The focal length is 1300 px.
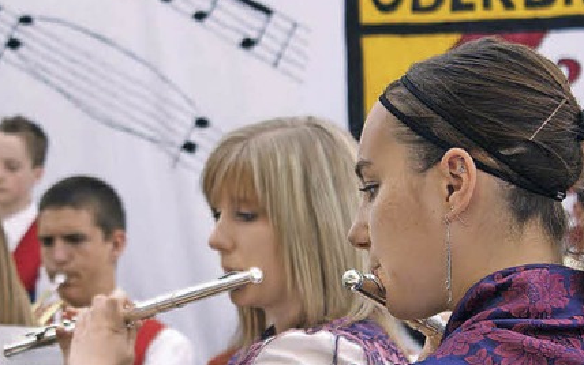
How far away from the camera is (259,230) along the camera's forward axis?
2.52 meters

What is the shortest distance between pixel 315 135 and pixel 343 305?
36 centimetres

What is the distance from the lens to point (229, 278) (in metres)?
2.49

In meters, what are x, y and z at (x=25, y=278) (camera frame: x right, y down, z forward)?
(-0.93, 0.33, 4.56)

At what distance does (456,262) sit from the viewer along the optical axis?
5.01ft

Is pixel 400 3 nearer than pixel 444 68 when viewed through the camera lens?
No

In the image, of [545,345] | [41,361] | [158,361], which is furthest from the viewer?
[158,361]

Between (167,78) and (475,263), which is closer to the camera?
(475,263)

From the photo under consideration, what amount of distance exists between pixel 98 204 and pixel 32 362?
5.02 feet

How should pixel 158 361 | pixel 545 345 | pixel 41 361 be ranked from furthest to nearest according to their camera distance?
1. pixel 158 361
2. pixel 41 361
3. pixel 545 345

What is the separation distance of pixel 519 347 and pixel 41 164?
10.9ft

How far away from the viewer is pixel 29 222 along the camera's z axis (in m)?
4.59

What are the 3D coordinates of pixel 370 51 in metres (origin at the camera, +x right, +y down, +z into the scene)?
(0.26, -0.43, 4.29)

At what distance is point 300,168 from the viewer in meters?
2.53

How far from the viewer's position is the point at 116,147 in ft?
14.6

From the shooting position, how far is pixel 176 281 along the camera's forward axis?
14.4 ft

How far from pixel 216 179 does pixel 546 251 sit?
3.74 feet

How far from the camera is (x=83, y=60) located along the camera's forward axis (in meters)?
4.48

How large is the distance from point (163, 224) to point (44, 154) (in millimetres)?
486

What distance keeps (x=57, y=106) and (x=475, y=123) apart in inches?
125

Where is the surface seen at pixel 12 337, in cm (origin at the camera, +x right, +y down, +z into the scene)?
(-65, 36, 306)

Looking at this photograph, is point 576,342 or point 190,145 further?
point 190,145

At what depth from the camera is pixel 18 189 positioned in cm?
457
